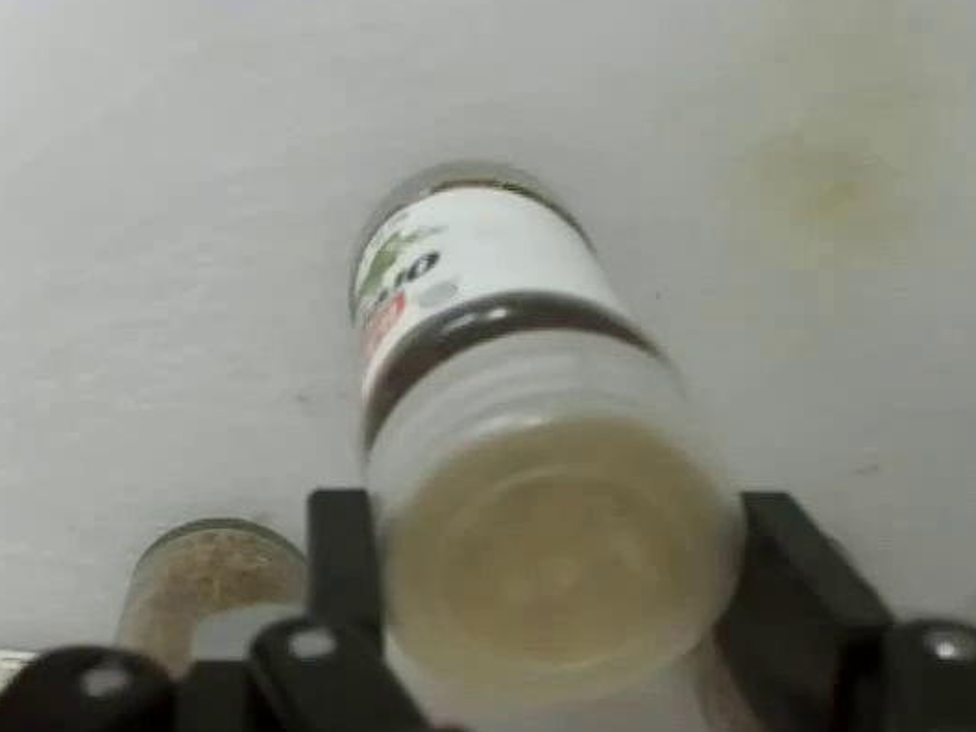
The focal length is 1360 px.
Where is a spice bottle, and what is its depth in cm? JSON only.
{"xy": [553, 494], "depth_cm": 16.5}
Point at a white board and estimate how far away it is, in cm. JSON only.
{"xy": [963, 56], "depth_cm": 25.6}
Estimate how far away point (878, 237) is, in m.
0.27
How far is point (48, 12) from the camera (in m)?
0.26
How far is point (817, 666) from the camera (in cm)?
13.6
